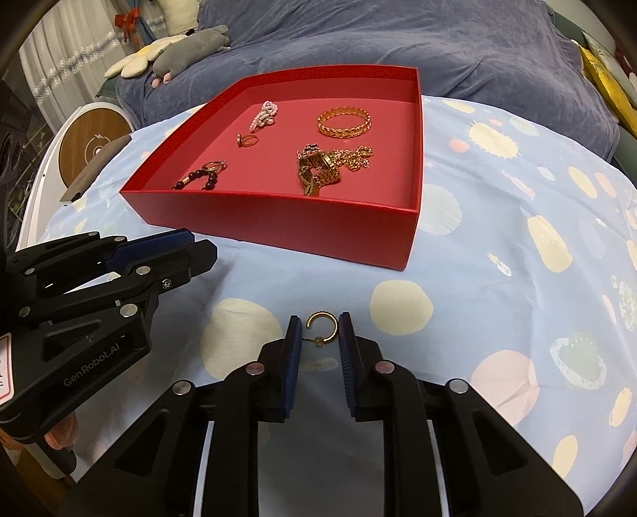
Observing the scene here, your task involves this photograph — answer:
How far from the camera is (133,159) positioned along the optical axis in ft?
1.018

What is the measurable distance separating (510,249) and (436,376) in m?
0.100

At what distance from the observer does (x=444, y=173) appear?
6.89 inches

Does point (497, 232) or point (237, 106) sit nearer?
point (497, 232)

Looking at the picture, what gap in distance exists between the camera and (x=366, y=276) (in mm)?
139

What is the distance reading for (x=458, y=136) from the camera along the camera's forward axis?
20.2 cm

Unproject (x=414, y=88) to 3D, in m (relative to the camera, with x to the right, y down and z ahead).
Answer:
(0.112, -0.201, 0.222)

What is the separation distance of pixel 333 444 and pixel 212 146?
12.19 inches

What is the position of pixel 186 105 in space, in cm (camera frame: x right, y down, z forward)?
(-55.0, -63.9, 76.4)

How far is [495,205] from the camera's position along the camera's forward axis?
150 millimetres

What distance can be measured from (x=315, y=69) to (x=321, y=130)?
0.110 metres

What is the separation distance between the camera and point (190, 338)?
0.133m

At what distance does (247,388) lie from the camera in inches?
2.65

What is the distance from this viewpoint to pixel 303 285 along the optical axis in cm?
14.1

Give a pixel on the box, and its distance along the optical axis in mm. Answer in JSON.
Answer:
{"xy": [279, 224], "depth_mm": 133}

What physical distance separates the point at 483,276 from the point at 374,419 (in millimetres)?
110

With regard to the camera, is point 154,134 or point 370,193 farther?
point 154,134

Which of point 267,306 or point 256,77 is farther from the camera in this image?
point 256,77
